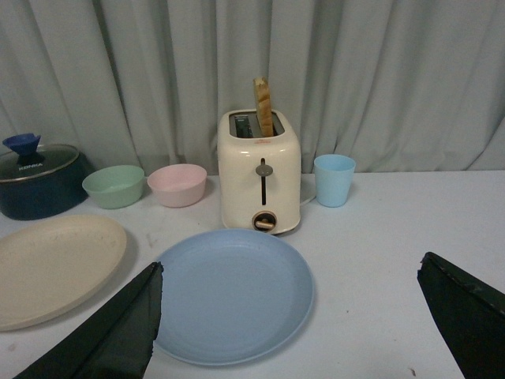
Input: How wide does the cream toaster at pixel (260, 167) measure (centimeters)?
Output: 12.5 centimeters.
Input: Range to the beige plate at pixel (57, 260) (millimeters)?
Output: 487 millimeters.
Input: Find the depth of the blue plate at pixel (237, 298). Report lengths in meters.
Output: 0.412 meters.
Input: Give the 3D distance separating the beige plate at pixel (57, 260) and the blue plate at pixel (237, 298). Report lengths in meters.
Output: 0.298 meters.
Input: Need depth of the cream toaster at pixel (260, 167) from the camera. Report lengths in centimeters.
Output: 44.5 centimeters.
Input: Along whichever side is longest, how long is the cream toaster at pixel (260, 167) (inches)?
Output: 7.0 inches.
